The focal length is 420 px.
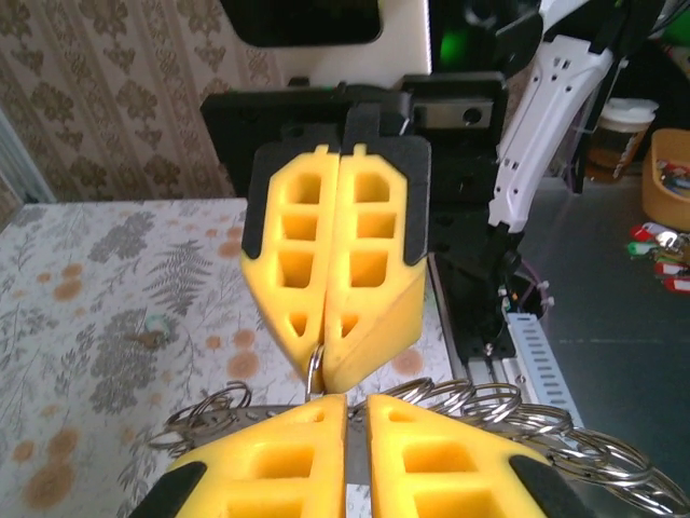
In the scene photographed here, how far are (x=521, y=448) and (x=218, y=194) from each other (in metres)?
0.836

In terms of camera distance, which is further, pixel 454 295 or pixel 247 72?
pixel 247 72

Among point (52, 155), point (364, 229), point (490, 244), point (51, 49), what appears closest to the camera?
point (364, 229)

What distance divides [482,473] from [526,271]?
60.8cm

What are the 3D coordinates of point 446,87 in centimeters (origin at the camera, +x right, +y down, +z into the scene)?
(3.2, -5.6, 13.6)

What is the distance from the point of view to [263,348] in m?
0.536

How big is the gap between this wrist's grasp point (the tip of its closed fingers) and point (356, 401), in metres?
0.408

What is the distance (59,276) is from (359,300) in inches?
26.94

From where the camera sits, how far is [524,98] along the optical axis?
0.432m

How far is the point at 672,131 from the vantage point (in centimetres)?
76.7

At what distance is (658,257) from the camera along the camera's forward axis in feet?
2.073

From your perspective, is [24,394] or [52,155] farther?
[52,155]

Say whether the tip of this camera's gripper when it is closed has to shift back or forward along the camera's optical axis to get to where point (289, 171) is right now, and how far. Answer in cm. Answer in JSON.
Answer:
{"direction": "forward", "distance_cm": 2.9}

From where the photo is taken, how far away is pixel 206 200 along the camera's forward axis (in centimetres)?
76.4

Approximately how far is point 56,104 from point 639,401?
3.141ft

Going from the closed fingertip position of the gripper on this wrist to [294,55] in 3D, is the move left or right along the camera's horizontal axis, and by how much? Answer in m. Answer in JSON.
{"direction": "left", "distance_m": 0.019}

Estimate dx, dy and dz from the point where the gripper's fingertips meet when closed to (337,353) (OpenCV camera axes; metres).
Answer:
(-0.004, -0.012, 0.008)

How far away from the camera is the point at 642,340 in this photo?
53.9 centimetres

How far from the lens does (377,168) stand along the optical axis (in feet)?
0.390

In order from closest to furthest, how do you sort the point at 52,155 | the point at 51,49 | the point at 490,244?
1. the point at 490,244
2. the point at 51,49
3. the point at 52,155

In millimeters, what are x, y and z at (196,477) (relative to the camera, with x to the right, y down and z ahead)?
(-23, 32, 62)

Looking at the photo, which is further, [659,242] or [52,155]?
[52,155]

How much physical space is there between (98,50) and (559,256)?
78.0 centimetres

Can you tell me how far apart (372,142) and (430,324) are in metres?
0.466

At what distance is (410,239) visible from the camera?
110 millimetres

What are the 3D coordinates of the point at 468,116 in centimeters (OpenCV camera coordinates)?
(4.0, -4.8, 14.1)

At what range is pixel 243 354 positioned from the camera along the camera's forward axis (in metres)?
0.530
